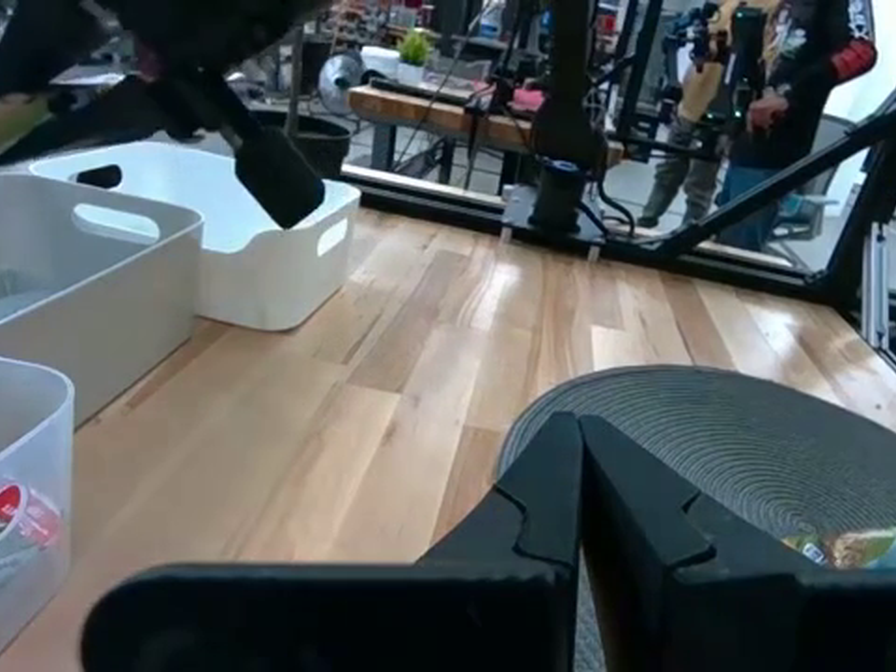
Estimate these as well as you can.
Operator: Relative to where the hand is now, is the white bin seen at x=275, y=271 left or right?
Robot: The white bin seen at x=275, y=271? left.
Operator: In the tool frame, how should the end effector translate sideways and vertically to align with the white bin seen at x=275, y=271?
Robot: You'd move 184 mm to the left and 39 mm down.
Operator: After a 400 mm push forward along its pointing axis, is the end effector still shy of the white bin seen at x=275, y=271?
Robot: No
